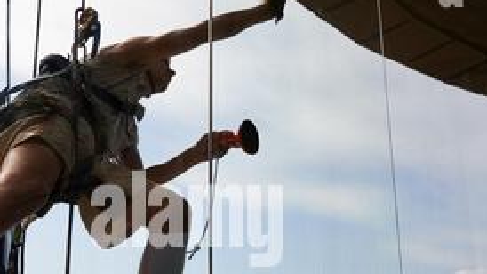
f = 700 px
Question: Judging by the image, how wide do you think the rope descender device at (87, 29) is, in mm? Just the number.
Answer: 74

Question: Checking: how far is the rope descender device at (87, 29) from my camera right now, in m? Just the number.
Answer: 2.228

